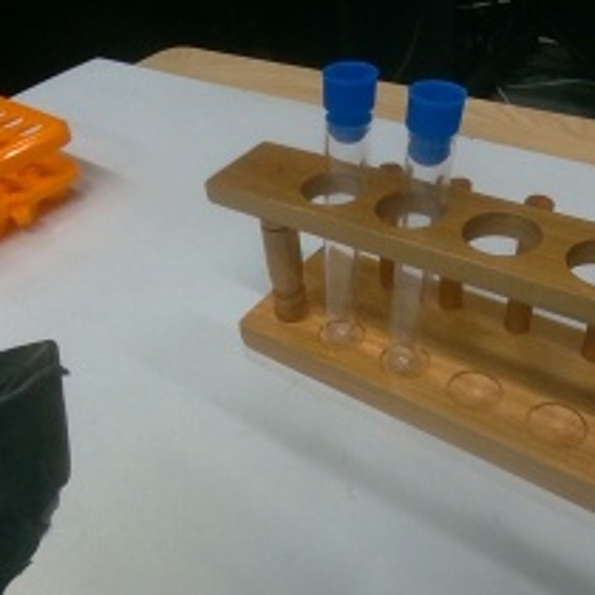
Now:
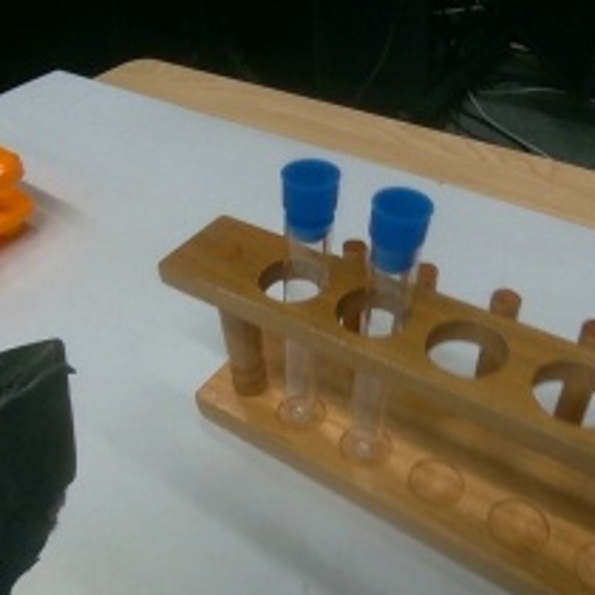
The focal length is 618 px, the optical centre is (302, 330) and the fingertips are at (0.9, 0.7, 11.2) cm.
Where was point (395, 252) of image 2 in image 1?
[432, 140]
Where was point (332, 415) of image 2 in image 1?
[372, 336]
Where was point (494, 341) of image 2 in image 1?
[529, 228]
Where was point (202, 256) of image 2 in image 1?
[246, 173]
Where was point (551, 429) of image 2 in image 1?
[586, 293]
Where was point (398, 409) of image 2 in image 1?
[435, 329]
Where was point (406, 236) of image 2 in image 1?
[442, 121]
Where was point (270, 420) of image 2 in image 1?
[311, 342]
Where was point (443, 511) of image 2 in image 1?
[482, 414]
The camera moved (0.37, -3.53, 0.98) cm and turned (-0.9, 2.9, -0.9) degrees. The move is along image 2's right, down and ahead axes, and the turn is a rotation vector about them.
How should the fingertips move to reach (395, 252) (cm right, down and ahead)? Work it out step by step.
In image 1: (432, 140)
Lens distortion: small
Without the rotation = (432, 140) rotated by (0.9, -2.9, 0.9) degrees = (403, 133)
Parallax in y = 133 - 252 = -119 px
Pixels from centre = 133 - 330 = -197 px
Depth = (focal length * move down - pixels from centre * move ahead) / parallax = (618 * (-3.53) - (-197) * 0.98) / (-119) = (-2181.54 - (-193.06)) / (-119) = -1988.48 / (-119) = 16.7 cm
Right of the camera = (x - centre x) * depth / focal length = (395 - 302) * 16.7 / 618 = 2.5 cm
Down from the camera = (y - centre y) * depth / focal length = (252 - 330) * 16.7 / 618 = -2.1 cm
Offset = (right, down, depth) - fingertips = (2.5, -2.1, 16.7) - (0.9, 0.7, 11.2) = (1.6, -2.8, 5.5) cm
Between the fingers? no
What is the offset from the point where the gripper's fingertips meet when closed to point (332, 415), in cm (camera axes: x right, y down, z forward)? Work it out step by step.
In image 1: (372, 336)
Lens distortion: small
Without the rotation = (372, 336) rotated by (0.9, -2.9, 0.9) degrees = (340, 327)
Parallax in y = 327 - 415 = -88 px
Pixels from centre = 327 - 330 = -3 px
Depth = (focal length * move down - pixels from centre * move ahead) / parallax = (618 * (-3.53) - (-3) * 0.98) / (-88) = (-2181.54 - (-2.94)) / (-88) = -2178.6 / (-88) = 24.8 cm
Right of the camera = (x - centre x) * depth / focal length = (332 - 302) * 24.8 / 618 = 1.2 cm
Down from the camera = (y - centre y) * depth / focal length = (415 - 330) * 24.8 / 618 = 3.4 cm
Offset = (right, down, depth) - fingertips = (1.2, 3.4, 24.8) - (0.9, 0.7, 11.2) = (0.3, 2.7, 13.6) cm
Between the fingers? no
